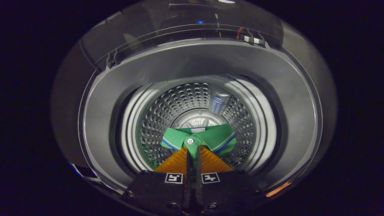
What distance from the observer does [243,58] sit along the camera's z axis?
10.7cm

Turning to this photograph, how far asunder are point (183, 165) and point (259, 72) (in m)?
0.190

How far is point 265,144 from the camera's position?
0.114m

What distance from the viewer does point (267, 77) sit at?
11.8 cm

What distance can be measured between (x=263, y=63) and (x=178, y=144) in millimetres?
203

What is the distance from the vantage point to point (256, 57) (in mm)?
99

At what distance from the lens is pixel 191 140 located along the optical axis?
0.466 ft

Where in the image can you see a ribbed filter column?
(220,100)

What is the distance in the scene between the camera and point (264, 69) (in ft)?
0.362

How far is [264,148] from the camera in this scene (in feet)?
0.369

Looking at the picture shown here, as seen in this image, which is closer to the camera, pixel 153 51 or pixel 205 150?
pixel 153 51

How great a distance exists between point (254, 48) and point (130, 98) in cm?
24.4

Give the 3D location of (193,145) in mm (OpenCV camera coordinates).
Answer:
(-2, 62, 137)

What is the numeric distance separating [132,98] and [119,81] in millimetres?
55

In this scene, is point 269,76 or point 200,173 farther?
point 269,76

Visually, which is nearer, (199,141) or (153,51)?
(153,51)

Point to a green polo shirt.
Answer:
(210, 139)

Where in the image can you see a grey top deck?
(198, 62)

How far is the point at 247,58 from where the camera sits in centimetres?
10.5

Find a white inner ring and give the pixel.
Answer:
(132, 120)

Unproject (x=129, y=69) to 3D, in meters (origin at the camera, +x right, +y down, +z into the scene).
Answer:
(-0.100, -0.069, 0.110)
